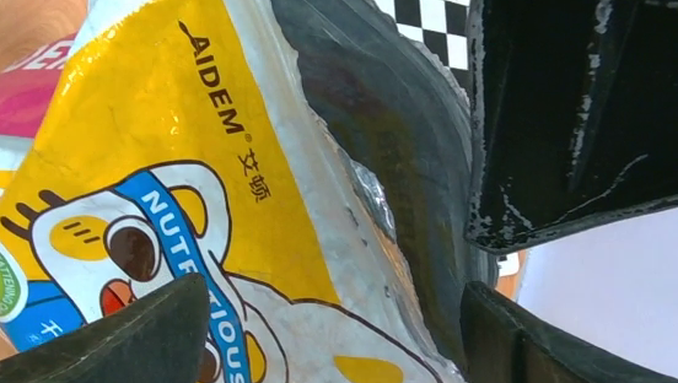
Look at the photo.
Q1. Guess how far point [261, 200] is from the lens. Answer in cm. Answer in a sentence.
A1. The range from the camera to point [261, 200] is 16.9 centimetres.

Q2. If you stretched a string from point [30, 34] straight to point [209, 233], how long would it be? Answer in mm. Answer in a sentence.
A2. From point [30, 34] to point [209, 233] it is 272 millimetres.

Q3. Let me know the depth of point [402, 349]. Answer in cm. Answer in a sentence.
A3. Along the camera's viewing axis, point [402, 349] is 16.7 centimetres out.

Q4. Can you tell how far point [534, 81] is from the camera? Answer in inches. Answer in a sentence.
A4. From the lens, point [534, 81] is about 4.3 inches away.

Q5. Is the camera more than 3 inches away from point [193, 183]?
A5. Yes.

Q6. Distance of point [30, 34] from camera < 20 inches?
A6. Yes.

